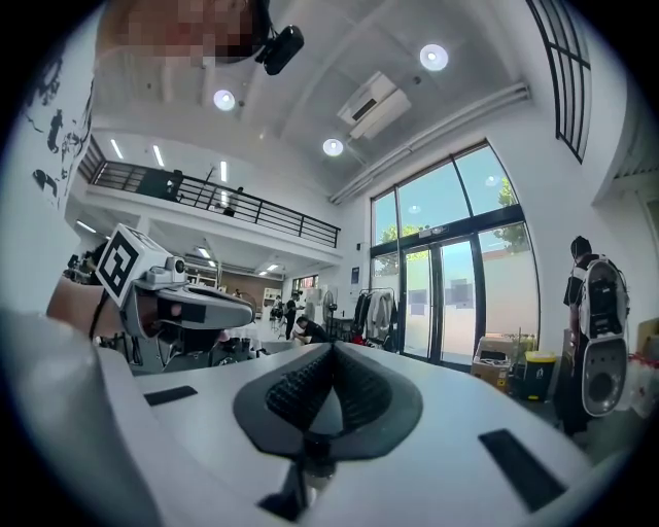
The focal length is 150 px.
How far back from the lens is the spot at pixel (388, 335)? In metres, please. Reply in plain English.
Maybe 3.51 m.

Tell me how far into the scene the spot at pixel (408, 248) sits, measured from the camera. In metres, please. Reply in plain English.
I'd estimate 4.02 m.

The spot at pixel (276, 246) and the spot at pixel (417, 273): which one is nearer to the camera? Reply in plain English.
The spot at pixel (417, 273) is closer.

The spot at pixel (366, 308) further away than the spot at pixel (292, 215)? Answer yes or no.
no

Could you estimate how far the spot at pixel (377, 225) is from the camera? In metres, please. Reply in plain English.
Estimated at 5.35 m.

